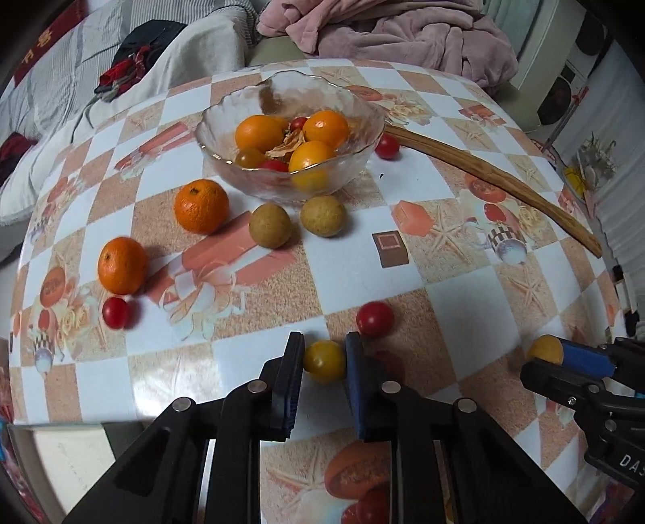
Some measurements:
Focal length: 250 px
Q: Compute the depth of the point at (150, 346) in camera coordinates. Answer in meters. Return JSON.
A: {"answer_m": 0.122}
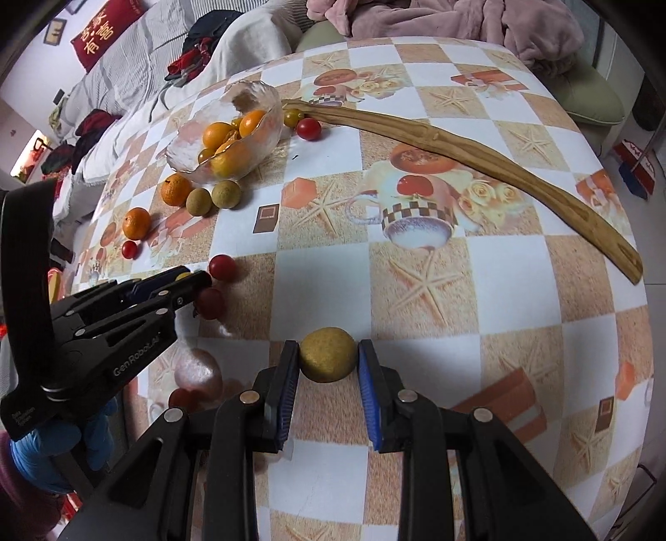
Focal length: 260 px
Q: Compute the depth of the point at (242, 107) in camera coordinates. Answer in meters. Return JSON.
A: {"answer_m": 0.235}
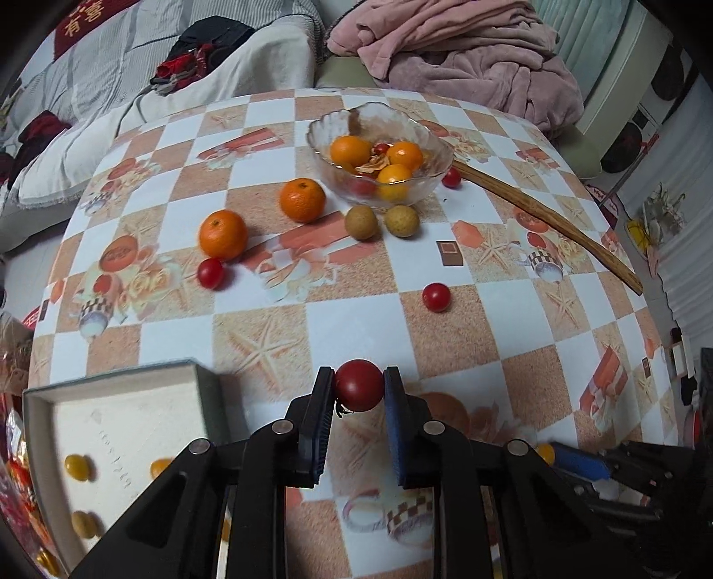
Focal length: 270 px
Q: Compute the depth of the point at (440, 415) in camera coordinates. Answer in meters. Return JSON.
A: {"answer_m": 0.161}
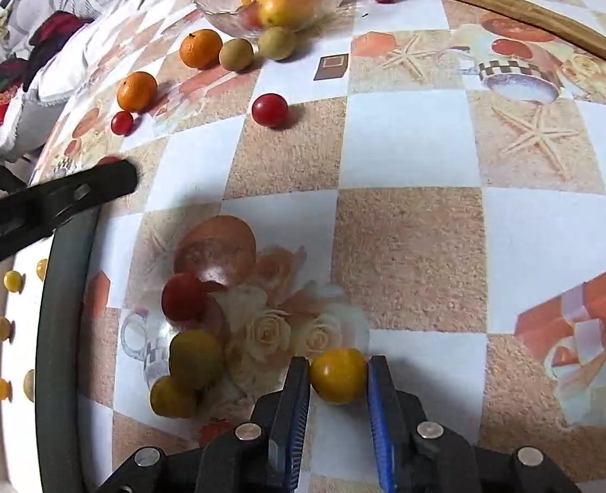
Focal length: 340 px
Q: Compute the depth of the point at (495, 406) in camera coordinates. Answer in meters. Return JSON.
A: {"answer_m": 0.100}
